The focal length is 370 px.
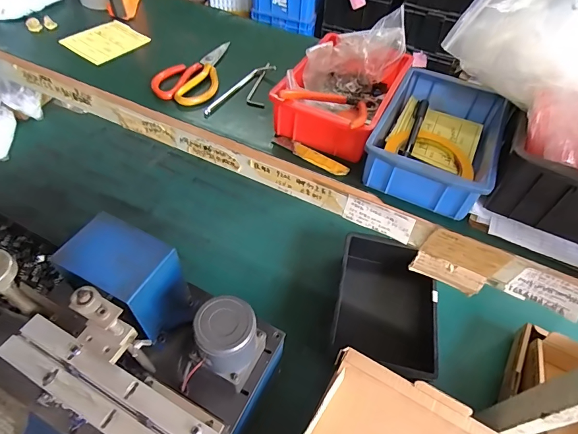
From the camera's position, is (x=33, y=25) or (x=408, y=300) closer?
(x=33, y=25)

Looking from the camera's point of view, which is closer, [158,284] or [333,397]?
[158,284]

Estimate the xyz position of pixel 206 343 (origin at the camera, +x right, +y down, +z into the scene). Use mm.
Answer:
(-99, 152, 448)

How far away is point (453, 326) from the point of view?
2.601 ft

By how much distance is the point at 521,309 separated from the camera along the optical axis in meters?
0.780

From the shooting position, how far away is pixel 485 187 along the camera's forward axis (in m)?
0.368

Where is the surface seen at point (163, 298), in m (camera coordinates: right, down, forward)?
(-0.184, 0.120, 0.546)

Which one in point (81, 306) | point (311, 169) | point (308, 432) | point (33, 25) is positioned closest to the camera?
point (81, 306)

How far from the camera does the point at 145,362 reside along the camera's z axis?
1.672 feet

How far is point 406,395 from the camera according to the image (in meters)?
0.596

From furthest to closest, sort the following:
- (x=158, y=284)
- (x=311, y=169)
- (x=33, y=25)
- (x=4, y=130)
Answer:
(x=4, y=130)
(x=33, y=25)
(x=158, y=284)
(x=311, y=169)

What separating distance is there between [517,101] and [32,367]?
59.7 centimetres

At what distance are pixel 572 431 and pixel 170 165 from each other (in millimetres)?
1117

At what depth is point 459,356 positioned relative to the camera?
794 millimetres

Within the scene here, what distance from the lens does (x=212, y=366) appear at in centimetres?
48.5

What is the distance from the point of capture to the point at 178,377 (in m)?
0.526

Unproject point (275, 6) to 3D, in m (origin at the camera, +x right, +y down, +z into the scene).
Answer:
(-0.093, -1.409, 2.486)

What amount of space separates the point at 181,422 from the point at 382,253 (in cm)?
59.3

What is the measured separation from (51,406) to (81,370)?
147mm

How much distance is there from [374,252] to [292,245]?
7.64 inches

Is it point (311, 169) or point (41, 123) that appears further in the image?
point (41, 123)

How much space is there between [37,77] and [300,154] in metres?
0.460

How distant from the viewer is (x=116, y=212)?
938 mm
